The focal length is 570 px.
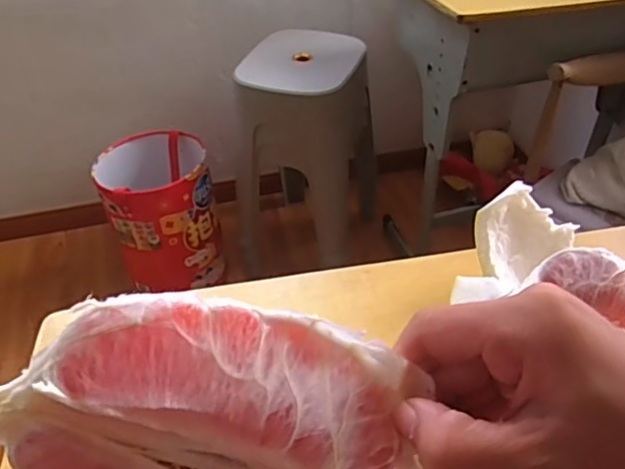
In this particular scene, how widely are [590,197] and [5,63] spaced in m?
1.425

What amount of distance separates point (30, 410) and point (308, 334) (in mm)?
86

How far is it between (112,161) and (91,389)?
1288 millimetres

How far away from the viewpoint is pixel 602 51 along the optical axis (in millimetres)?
1293

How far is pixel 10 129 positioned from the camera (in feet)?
5.187

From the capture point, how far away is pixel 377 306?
0.488 metres

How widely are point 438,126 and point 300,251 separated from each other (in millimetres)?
645

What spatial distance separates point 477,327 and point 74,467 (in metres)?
0.135

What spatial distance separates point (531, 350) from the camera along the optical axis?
0.528 ft

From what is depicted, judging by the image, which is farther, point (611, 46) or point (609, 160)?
point (611, 46)

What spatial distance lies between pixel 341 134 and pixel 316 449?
1170 mm

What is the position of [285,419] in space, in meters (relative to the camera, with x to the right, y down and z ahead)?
(-0.007, 0.059, 0.181)

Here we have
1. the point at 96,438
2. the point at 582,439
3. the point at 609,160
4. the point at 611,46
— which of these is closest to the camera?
the point at 582,439

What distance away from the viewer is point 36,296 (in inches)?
63.82

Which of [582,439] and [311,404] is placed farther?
[311,404]

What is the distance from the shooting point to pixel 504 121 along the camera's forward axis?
1.987 meters

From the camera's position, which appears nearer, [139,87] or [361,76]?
[361,76]

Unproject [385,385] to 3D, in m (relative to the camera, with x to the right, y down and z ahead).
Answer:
(0.026, 0.052, 0.191)

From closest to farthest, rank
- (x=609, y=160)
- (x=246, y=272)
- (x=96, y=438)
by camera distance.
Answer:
(x=96, y=438)
(x=609, y=160)
(x=246, y=272)

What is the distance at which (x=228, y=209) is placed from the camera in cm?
153.6

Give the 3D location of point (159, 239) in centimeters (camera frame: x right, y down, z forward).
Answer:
(-34.8, 1.4, 135.9)

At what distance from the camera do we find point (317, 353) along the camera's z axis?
0.193 metres

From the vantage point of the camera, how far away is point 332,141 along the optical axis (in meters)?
1.270
